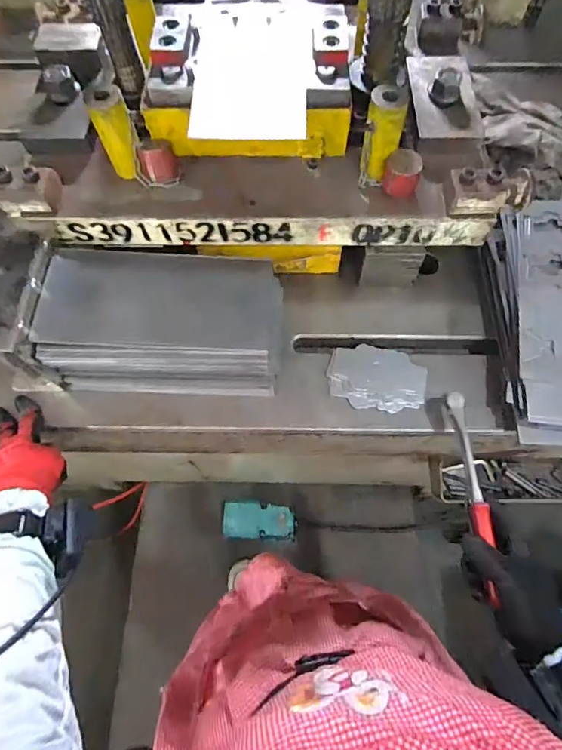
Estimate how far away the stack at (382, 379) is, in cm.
56.5
